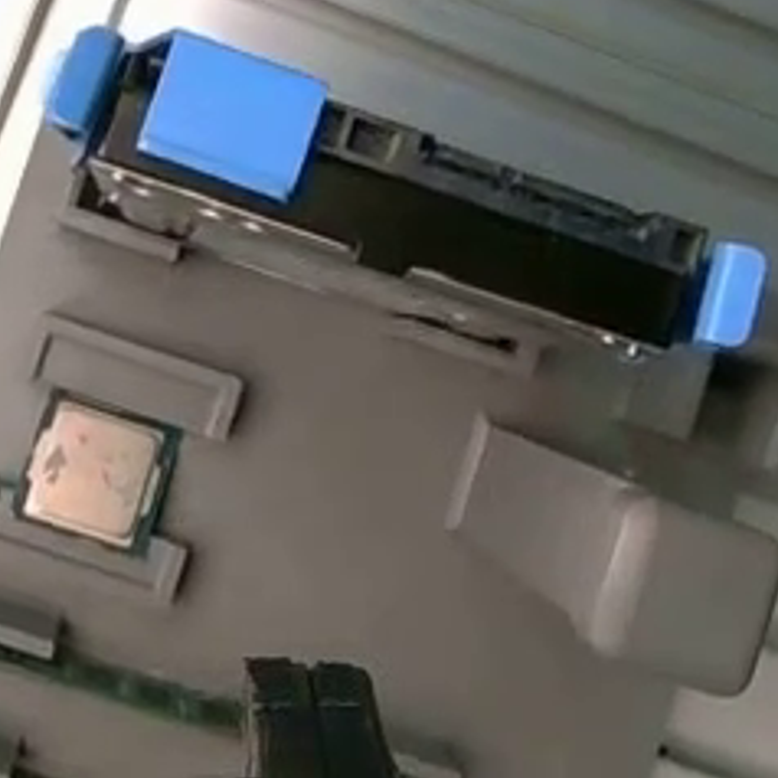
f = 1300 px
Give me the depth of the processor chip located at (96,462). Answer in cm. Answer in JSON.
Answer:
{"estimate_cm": 34.6}
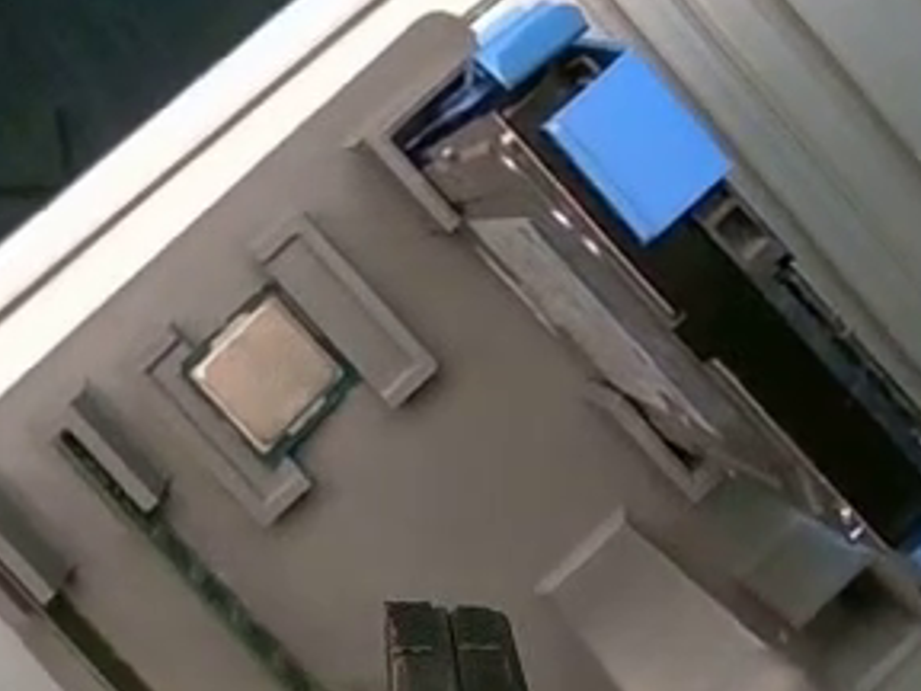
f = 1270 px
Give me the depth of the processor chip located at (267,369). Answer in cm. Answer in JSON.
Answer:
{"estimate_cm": 34.5}
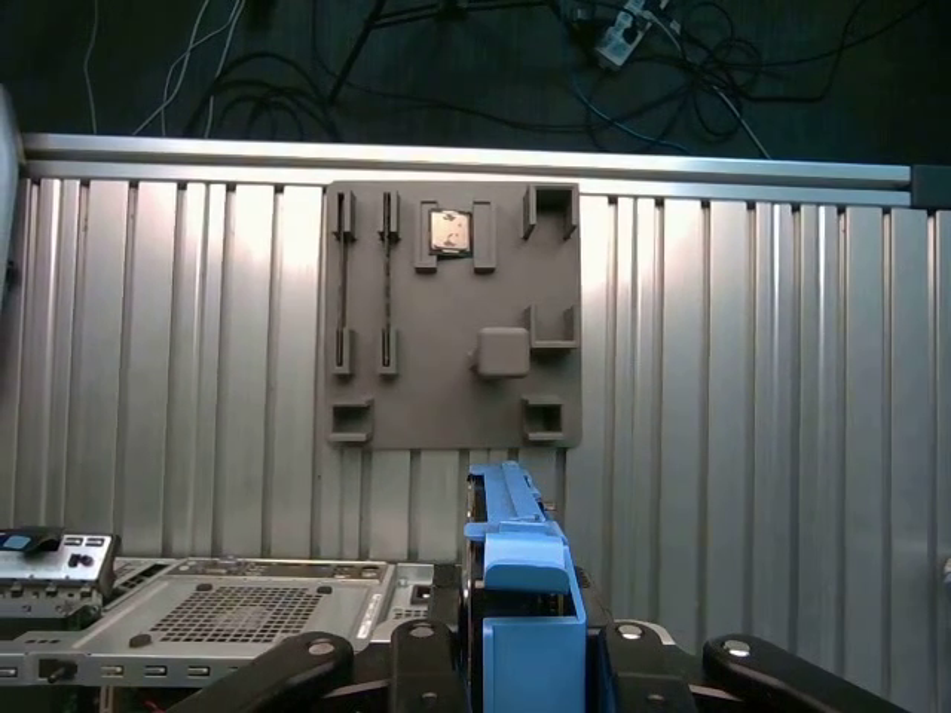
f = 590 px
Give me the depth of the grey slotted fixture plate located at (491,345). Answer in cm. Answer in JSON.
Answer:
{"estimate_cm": 33.9}
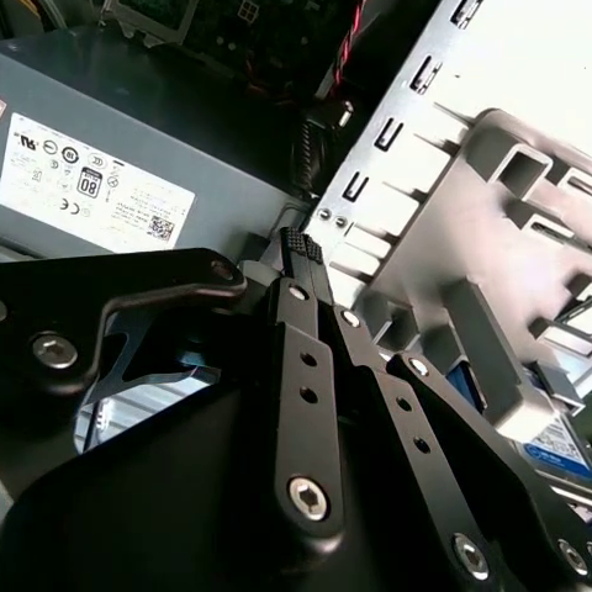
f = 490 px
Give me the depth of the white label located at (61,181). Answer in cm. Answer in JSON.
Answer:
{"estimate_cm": 20.4}
